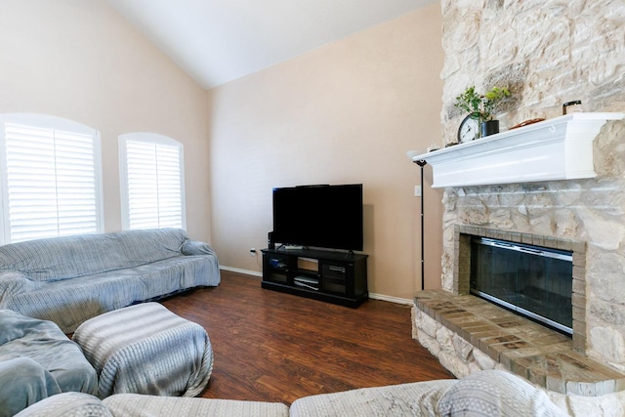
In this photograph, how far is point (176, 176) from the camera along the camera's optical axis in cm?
470

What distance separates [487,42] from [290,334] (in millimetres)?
2848

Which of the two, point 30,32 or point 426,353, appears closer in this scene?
point 426,353

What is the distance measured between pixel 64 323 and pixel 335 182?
10.4ft

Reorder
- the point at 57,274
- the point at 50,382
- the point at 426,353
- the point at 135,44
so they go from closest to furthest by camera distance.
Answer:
the point at 50,382 → the point at 426,353 → the point at 57,274 → the point at 135,44

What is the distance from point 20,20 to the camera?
3178mm

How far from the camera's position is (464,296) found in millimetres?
2395

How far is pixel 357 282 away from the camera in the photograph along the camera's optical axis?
3244 millimetres

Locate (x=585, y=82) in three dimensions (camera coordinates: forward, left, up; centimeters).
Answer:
(150, -144, 66)

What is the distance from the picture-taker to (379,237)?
134 inches

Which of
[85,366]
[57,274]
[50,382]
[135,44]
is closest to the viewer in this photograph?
[50,382]

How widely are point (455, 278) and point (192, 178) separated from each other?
169 inches

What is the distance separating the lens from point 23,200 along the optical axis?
10.6 ft

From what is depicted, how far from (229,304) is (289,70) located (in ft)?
10.6

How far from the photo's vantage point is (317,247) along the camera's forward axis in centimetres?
365

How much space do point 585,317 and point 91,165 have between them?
503cm

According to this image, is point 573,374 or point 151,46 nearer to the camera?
point 573,374

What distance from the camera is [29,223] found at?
128 inches

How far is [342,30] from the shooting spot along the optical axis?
343cm

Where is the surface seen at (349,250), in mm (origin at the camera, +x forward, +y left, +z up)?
(3396, -438, -502)

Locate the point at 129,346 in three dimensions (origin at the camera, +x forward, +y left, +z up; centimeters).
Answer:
(164, 106, -80)

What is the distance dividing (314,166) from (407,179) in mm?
1262

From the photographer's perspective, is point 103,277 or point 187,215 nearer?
point 103,277
